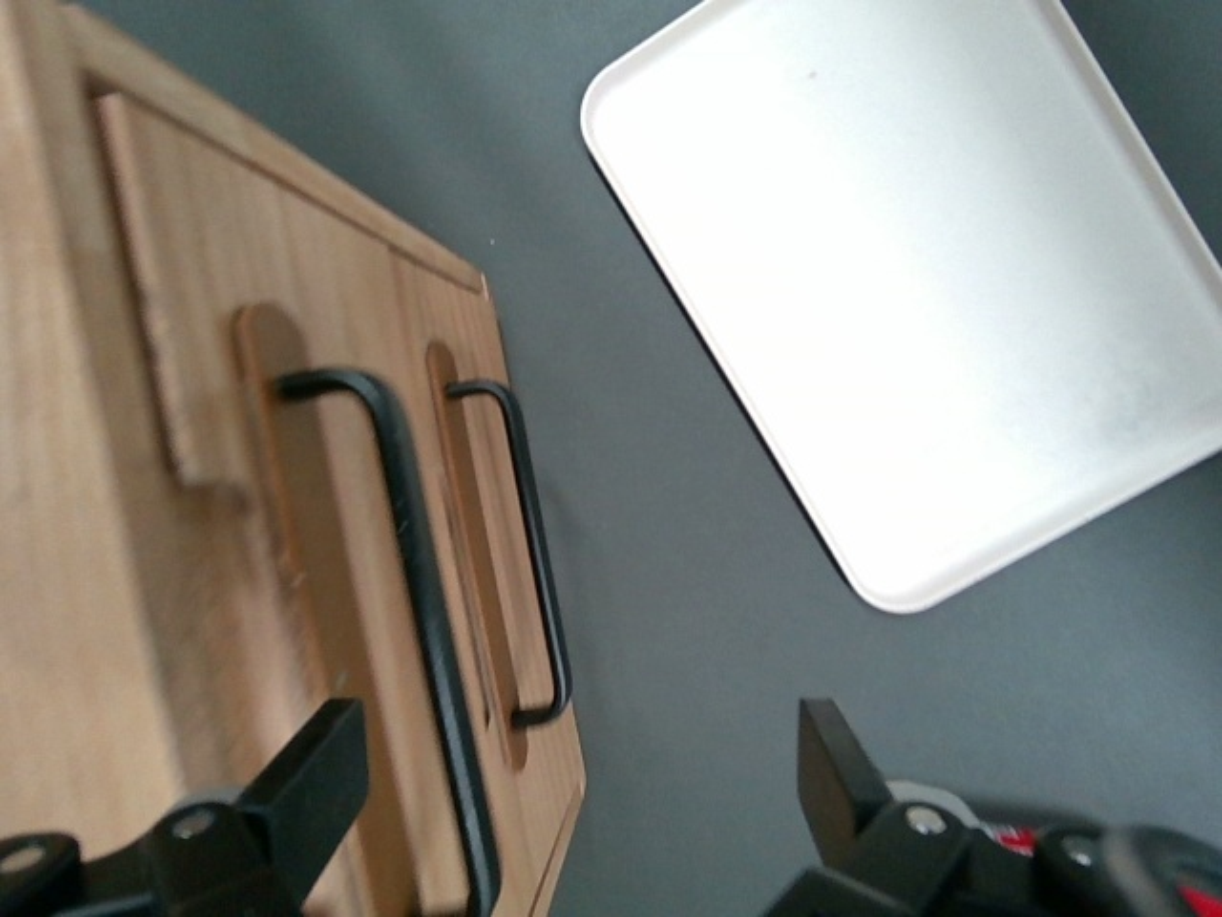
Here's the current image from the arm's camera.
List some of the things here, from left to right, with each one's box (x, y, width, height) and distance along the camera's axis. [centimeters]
- wooden cabinet: [0, 2, 584, 913], 16.4 cm
- white tray: [582, 0, 640, 611], 44.6 cm

